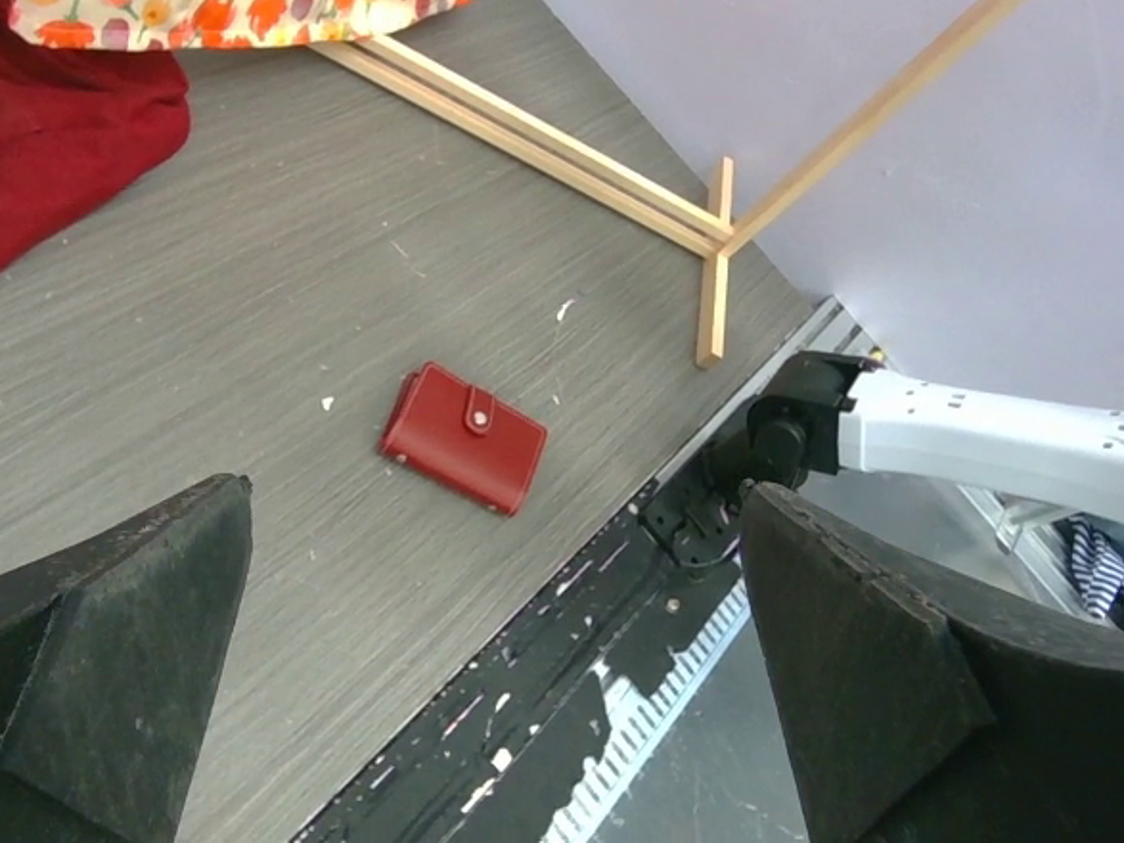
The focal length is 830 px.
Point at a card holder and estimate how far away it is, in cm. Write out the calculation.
Position in the image: (466, 439)
Opposite edges: (396, 403), (535, 471)
Apparent span = sqrt((535 - 396)**2 + (471 - 403)**2) = 155 px
Actual span ~ 10.9 cm
Distance = focal length * actual span / apparent span = 830 * 10.9 / 155 = 58.4 cm
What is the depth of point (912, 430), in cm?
53.6
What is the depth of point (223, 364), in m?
0.543
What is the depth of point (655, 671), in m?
0.582
